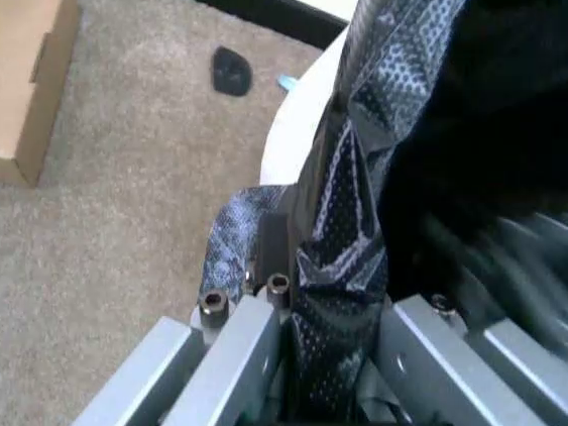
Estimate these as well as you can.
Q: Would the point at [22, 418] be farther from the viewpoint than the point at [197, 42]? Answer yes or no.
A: No
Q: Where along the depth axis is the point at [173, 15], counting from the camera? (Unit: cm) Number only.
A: 47
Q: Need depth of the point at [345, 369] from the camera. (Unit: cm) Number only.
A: 9
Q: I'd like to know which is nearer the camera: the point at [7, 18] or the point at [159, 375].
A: point at [159, 375]
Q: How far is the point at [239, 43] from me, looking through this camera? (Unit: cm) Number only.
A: 49
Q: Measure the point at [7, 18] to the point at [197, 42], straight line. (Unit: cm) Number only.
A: 22
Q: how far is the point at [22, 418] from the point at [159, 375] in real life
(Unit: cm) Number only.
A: 34
